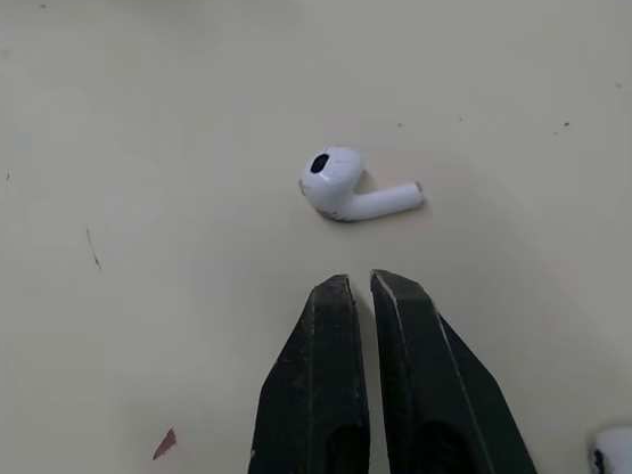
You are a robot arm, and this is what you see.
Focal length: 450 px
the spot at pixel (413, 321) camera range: 7.4 cm
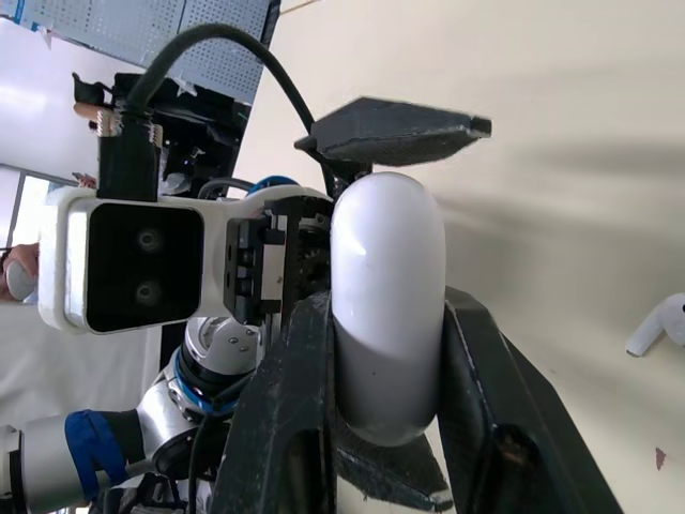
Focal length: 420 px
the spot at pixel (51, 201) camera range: 13.1 cm
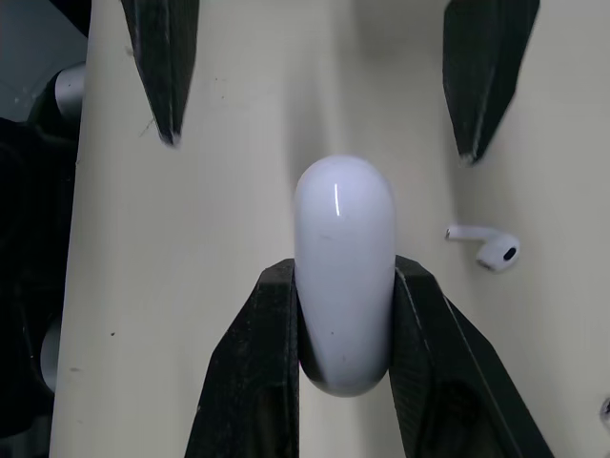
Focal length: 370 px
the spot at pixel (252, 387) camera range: 5.9 cm
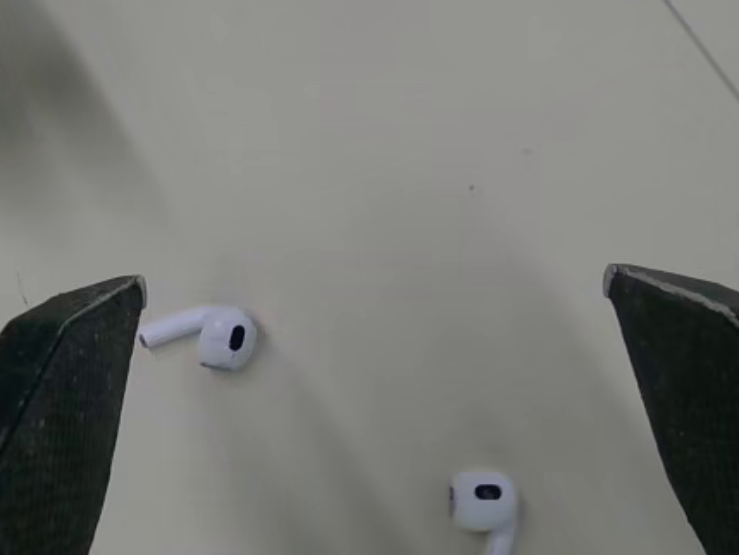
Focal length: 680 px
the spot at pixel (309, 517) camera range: 17.3 cm
